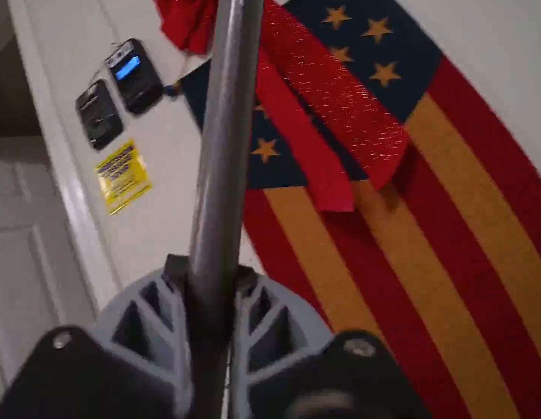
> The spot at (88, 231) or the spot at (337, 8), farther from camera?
the spot at (88, 231)
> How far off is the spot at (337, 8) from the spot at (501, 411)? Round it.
about 54 cm
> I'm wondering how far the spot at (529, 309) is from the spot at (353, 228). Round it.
about 21 cm
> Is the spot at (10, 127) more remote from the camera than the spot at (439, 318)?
yes
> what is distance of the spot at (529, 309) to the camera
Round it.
about 41 cm
